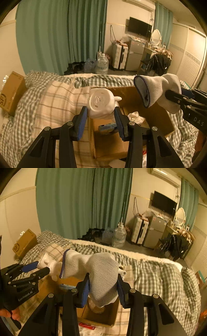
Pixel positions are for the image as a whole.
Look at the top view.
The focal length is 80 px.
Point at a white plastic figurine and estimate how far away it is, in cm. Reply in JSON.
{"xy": [100, 107], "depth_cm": 11.1}
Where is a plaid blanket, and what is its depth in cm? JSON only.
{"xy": [58, 100], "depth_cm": 25.4}
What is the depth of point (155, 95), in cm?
10.9
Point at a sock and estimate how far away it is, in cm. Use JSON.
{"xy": [155, 93], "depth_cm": 10.9}
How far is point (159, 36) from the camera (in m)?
1.503
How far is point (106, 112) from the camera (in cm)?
10.7
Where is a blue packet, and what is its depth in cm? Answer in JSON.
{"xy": [107, 128], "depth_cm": 19.4}
